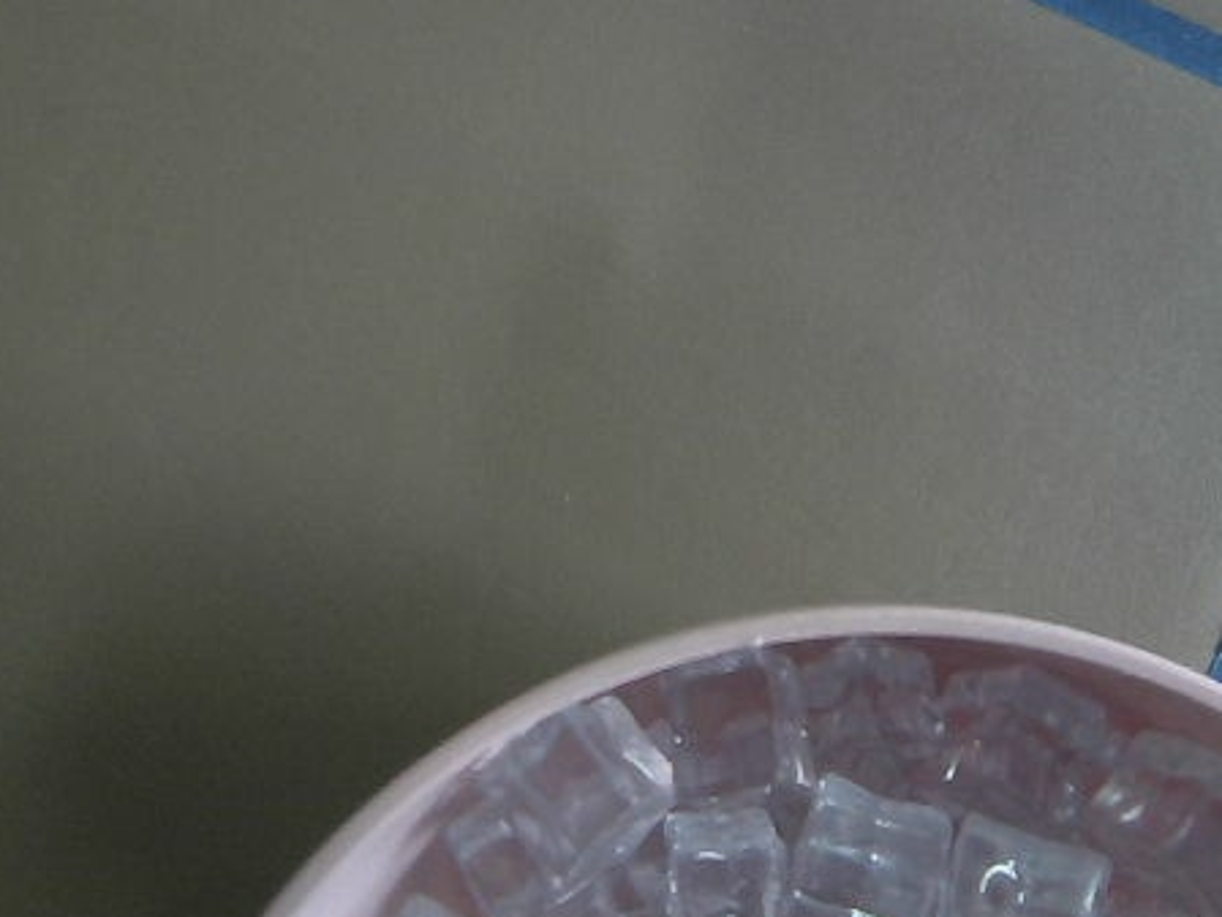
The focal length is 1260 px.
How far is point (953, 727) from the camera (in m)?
0.214
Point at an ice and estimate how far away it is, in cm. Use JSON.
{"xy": [725, 853], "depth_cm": 21.0}
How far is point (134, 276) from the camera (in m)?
0.259
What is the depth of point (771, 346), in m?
0.263
